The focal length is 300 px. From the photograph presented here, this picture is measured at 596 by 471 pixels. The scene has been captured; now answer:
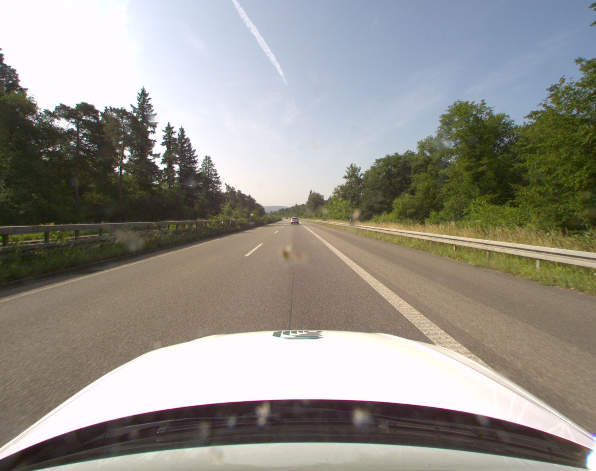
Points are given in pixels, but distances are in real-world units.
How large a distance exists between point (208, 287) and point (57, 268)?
16.9 feet

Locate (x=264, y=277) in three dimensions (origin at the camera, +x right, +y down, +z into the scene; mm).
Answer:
(-869, 1072, 7919)

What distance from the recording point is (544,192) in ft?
72.8

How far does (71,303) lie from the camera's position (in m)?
5.63

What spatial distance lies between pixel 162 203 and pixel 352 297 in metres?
72.3

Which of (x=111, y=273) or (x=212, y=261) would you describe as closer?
(x=111, y=273)

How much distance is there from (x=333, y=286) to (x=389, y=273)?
7.25 feet

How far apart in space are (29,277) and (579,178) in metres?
24.3

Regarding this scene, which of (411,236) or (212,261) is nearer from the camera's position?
(212,261)

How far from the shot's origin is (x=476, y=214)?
1434 inches

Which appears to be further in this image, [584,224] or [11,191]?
[11,191]

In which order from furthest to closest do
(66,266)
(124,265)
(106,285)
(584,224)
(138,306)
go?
1. (584,224)
2. (124,265)
3. (66,266)
4. (106,285)
5. (138,306)

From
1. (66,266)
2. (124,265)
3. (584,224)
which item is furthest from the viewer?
(584,224)

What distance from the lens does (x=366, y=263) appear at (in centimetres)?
1012

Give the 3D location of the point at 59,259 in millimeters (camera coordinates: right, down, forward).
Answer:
(-6945, 665, 8731)

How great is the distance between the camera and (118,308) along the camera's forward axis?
534 centimetres

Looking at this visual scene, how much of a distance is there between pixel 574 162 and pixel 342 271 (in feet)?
57.8

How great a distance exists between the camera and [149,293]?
6.36 meters

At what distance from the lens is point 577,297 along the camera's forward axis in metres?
5.73

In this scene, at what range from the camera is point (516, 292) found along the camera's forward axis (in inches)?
241

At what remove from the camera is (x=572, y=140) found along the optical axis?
58.4 feet

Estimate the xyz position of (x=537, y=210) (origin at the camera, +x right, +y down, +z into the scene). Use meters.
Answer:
(14.65, -1.53, 18.71)

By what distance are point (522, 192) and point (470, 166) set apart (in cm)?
2758
